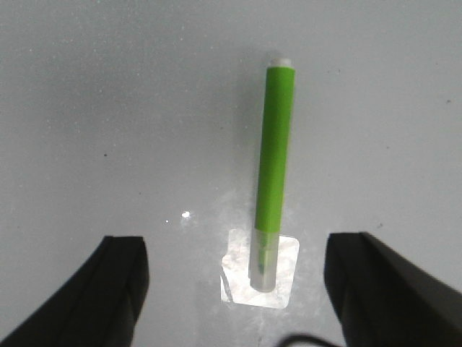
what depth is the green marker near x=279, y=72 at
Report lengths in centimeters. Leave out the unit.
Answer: 19.2
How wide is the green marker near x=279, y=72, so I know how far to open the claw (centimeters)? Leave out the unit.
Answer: 1.5
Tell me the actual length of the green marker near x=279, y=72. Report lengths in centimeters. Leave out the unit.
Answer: 13.9
